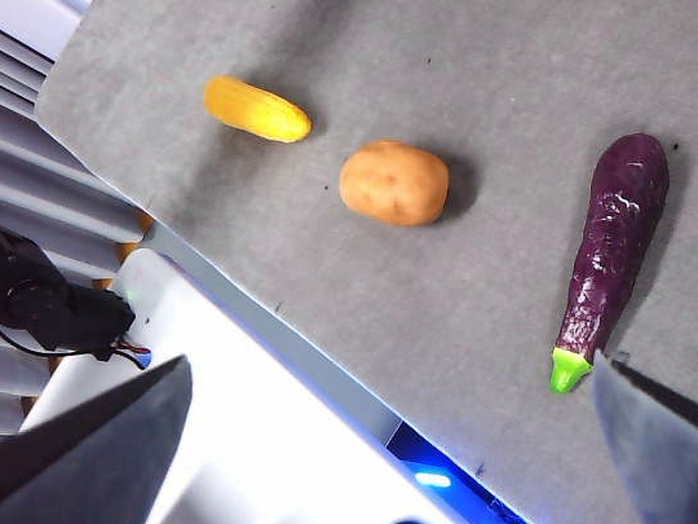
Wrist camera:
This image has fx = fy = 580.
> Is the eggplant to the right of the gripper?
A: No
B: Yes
B
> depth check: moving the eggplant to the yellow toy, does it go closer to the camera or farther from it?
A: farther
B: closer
A
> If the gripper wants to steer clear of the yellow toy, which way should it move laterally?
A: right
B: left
A
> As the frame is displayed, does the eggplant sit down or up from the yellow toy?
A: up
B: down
B
